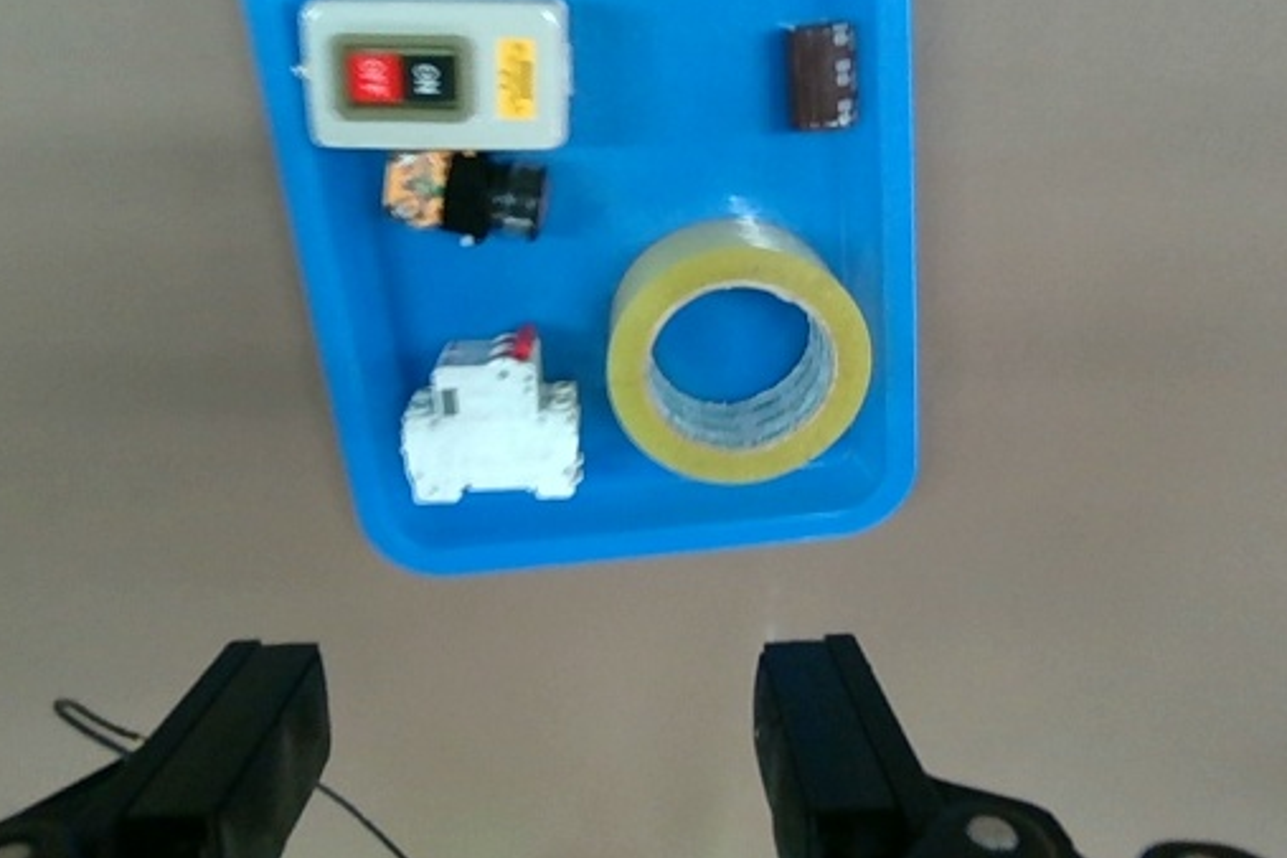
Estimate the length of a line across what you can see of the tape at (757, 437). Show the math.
Actual span: about 11.1 cm
Opposite edges: (631, 438), (829, 272)
Span in pixels = sqrt((829 - 631)^2 + (438 - 272)^2) = 258 px
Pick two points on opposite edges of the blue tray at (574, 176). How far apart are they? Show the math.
Actual span: about 26.2 cm
Opposite edges: (291, 212), (910, 135)
Span in pixels = sqrt((910 - 291)^2 + (212 - 135)^2) = 624 px
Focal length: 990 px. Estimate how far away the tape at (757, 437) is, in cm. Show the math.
Distance = focal length * actual span / span in pixels = 990 * 11.1 / 258 = 42.6 cm
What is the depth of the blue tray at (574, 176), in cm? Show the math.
Distance = focal length * actual span / span in pixels = 990 * 26.2 / 624 = 41.6 cm
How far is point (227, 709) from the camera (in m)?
0.141
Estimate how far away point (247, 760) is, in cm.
12.8
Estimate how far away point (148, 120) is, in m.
0.434
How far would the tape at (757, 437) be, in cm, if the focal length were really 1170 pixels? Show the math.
Distance = focal length * actual span / span in pixels = 1170 * 11.1 / 258 = 50.3 cm
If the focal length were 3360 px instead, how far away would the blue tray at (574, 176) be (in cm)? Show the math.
Distance = focal length * actual span / span in pixels = 3360 * 26.2 / 624 = 141.1 cm
